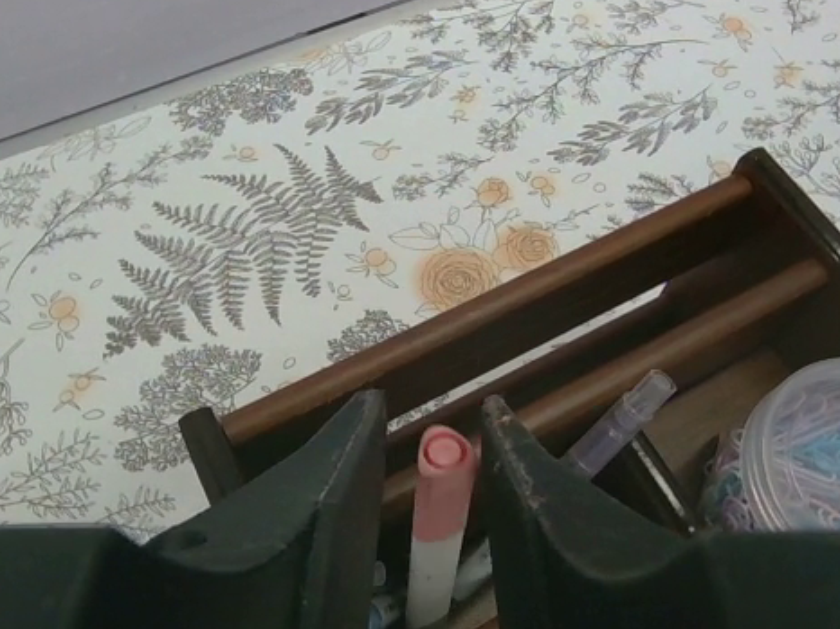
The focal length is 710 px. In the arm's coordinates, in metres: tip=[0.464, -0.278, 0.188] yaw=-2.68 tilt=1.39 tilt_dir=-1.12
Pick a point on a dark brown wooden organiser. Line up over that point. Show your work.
Dark brown wooden organiser: pixel (766, 296)
Going straight down, the gripper lands at: (426, 463)
Offset right in the image ≈ 0.096 m
Offset up in the image ≈ 0.046 m
Image right, in the arm's axes = (cos(yaw), sin(yaw)) = (cos(-2.68), sin(-2.68)) = (-0.895, -0.445)
Image up, in the arm's axes = (-sin(yaw), cos(yaw)) = (0.445, -0.895)
Move = offset right × image right + offset up × image up = 0.096 × (-0.895, -0.445) + 0.046 × (0.445, -0.895) = (-0.065, -0.084) m
Goal = tip + move = (0.464, -0.278) + (-0.065, -0.084) = (0.399, -0.362) m
Length of the move = √((-0.065)² + (-0.084)²) = 0.106 m
Lined up before the move (within 0.02 m)? 0.106 ≥ 0.02, so no
